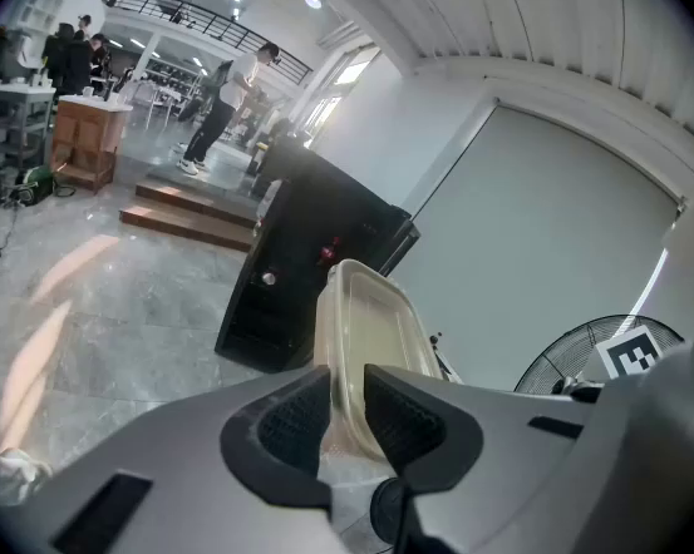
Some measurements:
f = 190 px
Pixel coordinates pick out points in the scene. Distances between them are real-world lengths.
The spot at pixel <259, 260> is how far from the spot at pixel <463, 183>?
~1.81 meters.
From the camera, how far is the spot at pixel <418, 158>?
~1.63 meters.
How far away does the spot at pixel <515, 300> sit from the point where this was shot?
~1.09 meters.
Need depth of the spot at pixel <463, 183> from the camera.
~1.49 meters.
